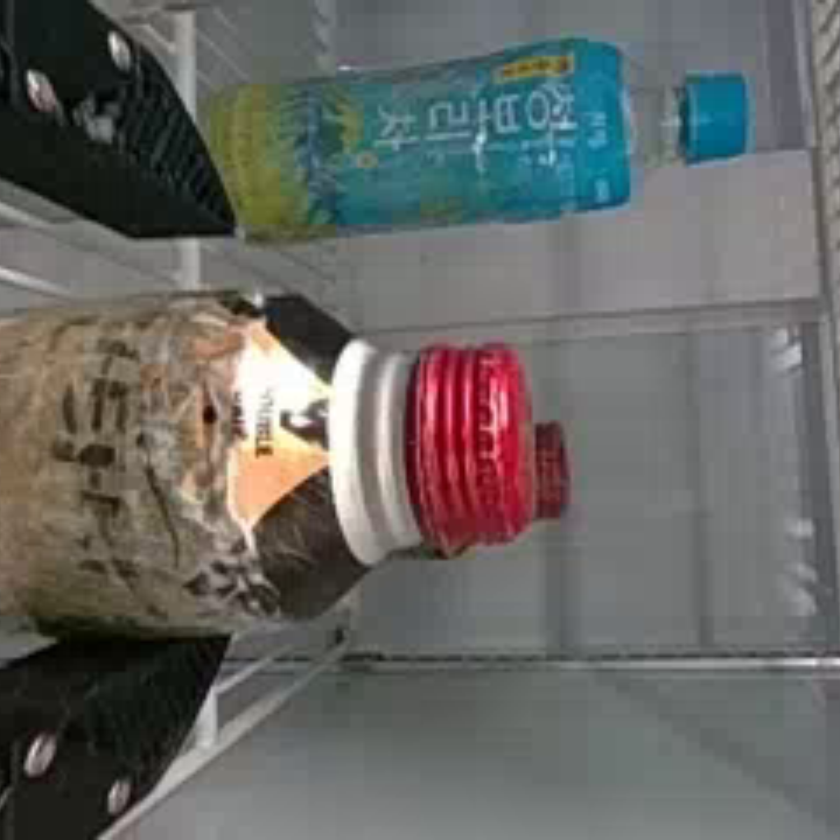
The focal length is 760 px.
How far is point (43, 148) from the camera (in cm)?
12.5
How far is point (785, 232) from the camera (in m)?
0.418
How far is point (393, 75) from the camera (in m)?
0.284
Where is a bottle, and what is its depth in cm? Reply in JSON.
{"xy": [512, 134], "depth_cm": 27.0}
